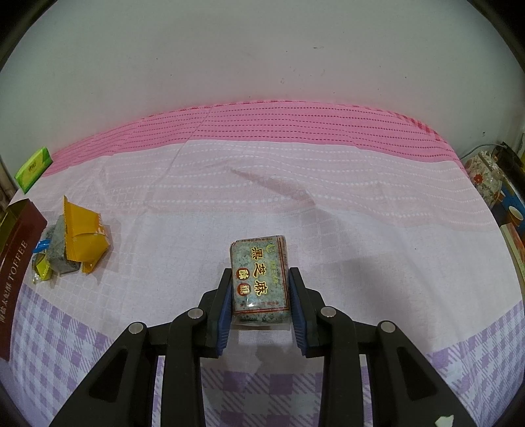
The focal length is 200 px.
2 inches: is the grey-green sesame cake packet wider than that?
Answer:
No.
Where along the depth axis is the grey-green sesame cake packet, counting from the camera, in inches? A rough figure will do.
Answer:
The camera is separated from the grey-green sesame cake packet by 4 inches.
